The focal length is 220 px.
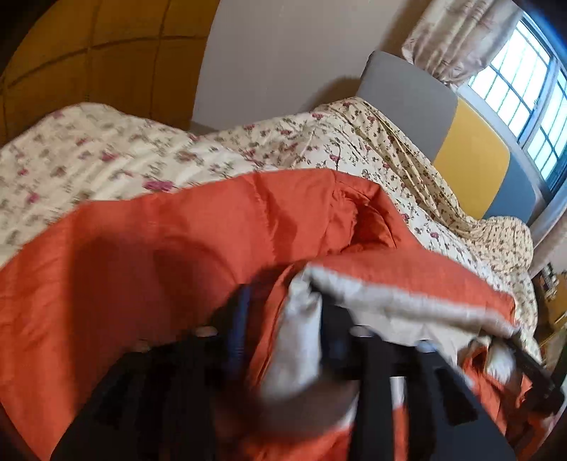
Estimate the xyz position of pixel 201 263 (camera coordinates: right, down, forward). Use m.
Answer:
(-0.041, 0.014, 0.104)

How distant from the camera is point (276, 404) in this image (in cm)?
6.4

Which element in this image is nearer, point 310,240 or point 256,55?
point 310,240

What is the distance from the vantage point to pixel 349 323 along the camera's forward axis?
0.084m

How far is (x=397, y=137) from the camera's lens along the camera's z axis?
631mm

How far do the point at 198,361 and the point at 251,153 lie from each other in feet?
1.466

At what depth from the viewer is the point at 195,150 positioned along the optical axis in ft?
0.758

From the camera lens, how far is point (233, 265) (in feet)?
0.368

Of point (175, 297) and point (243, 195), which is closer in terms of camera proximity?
point (175, 297)

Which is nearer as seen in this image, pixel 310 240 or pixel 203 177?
pixel 310 240

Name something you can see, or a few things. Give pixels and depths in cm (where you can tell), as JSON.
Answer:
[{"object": "orange padded jacket", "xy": [160, 248], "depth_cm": 9.9}, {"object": "window", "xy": [525, 92]}, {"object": "wooden wardrobe", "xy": [106, 71]}]

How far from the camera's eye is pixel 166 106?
95.9cm

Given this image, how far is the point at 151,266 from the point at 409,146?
2.647 ft

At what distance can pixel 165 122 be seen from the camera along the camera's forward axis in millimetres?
1038

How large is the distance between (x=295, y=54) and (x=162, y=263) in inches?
47.54

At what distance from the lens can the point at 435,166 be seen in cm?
65.5

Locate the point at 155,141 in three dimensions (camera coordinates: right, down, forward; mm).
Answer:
(-164, -121, 225)

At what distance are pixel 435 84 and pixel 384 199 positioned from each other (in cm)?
82.3
